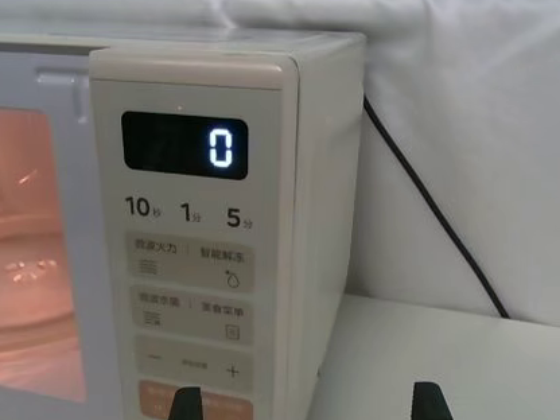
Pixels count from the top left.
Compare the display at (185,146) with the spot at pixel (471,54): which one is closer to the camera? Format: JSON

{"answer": "display at (185,146)"}

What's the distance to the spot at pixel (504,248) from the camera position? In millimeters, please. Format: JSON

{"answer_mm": 488}

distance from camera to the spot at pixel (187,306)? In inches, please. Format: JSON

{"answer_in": 9.2}

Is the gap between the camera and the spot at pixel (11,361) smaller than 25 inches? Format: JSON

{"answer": true}

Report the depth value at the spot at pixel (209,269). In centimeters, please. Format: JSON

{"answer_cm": 22.4}

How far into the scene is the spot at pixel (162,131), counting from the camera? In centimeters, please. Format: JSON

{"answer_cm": 20.8}

